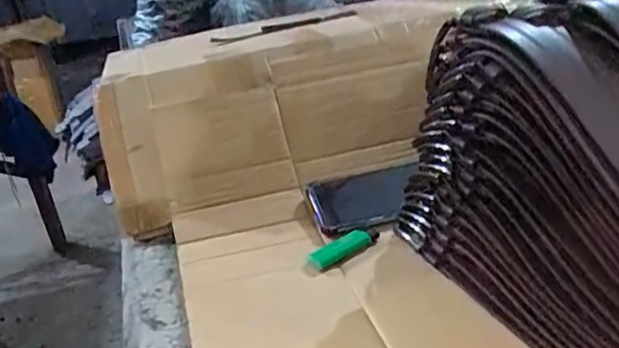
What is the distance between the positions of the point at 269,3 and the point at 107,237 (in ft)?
5.525

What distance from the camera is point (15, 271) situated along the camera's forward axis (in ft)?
6.866

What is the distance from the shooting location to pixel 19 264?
214.2 centimetres

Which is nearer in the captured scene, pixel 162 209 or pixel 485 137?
pixel 485 137

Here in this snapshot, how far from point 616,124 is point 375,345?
25.3 centimetres

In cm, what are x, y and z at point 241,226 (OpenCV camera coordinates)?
(-7.5, 5.8, 64.8)

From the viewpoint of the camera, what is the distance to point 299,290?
543 millimetres

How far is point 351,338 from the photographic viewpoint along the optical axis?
18.85 inches

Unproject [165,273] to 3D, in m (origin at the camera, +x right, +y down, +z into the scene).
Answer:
(-0.149, 0.103, 0.598)

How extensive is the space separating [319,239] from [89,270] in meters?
1.725

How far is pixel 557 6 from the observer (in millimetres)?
513

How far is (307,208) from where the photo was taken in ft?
2.168

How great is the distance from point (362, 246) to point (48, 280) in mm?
1815

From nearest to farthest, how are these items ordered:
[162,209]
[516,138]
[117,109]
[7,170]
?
[516,138] < [162,209] < [117,109] < [7,170]

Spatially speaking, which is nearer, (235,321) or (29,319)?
(235,321)

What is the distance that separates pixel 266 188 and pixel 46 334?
4.826 ft

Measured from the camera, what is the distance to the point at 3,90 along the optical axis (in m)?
2.192

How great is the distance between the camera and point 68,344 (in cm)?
175.6

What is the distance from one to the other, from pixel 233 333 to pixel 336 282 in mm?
113

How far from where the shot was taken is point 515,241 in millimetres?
478

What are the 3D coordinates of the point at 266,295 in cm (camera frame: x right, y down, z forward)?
(-4.0, 11.3, 53.9)

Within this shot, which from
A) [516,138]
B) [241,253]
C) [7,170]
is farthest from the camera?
[7,170]
